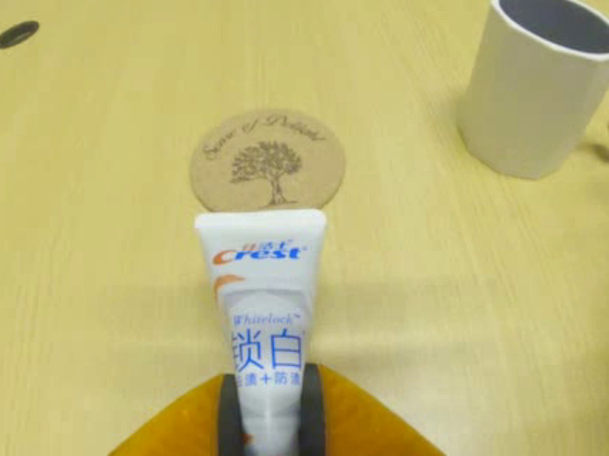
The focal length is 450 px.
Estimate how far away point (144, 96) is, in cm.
33.1
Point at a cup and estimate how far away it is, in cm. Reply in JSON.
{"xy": [555, 59], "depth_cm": 18.2}
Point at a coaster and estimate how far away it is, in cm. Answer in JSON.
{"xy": [270, 154], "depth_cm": 27.2}
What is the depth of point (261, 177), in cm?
26.1
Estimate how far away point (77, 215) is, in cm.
25.6
